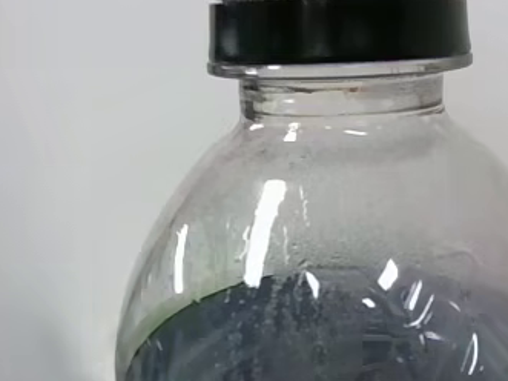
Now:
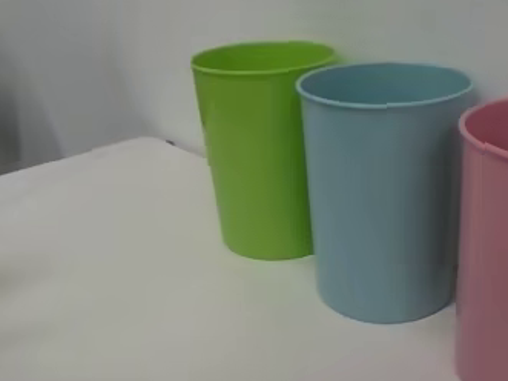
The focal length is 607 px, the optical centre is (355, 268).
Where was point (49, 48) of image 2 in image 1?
out of view
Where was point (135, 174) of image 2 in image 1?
out of view
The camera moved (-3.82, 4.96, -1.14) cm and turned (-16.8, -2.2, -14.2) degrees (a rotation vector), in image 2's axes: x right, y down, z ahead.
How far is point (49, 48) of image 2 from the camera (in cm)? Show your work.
Same point in image 1: out of view, so can't triangulate
Estimated depth ≈ 130.4 cm
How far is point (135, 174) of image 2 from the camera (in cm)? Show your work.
Same point in image 1: out of view, so can't triangulate
Estimated depth ≈ 96.6 cm
